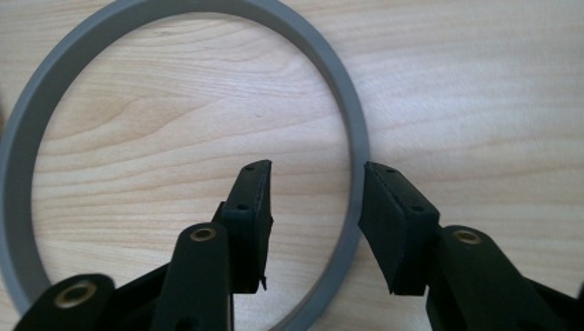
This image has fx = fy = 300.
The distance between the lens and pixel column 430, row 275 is 7 centimetres.
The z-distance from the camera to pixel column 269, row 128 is 16 centimetres.
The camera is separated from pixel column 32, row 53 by 20 centimetres.
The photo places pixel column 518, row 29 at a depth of 14 centimetres.
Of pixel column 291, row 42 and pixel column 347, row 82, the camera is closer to pixel column 347, row 82.
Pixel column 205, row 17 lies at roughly 18 centimetres from the camera.
